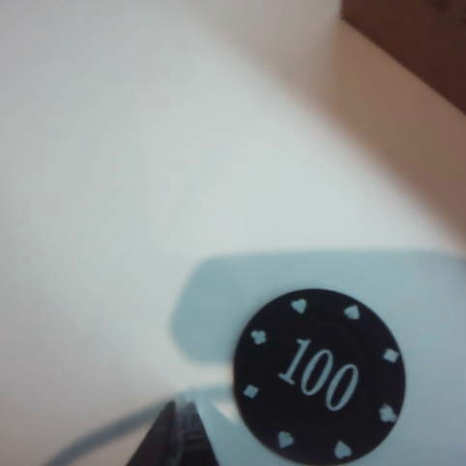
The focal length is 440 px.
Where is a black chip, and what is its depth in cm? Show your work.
Pixel: (320, 383)
Endpoints: (234, 377), (404, 377)
Span in pixels = 404 - 234 = 170 px
Real span: about 3.9 cm
Depth = focal length * real span / span in pixels = 440 * 3.9 / 170 = 10.1 cm
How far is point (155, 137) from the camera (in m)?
0.138
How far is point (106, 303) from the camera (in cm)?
12.3
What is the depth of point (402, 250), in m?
0.111
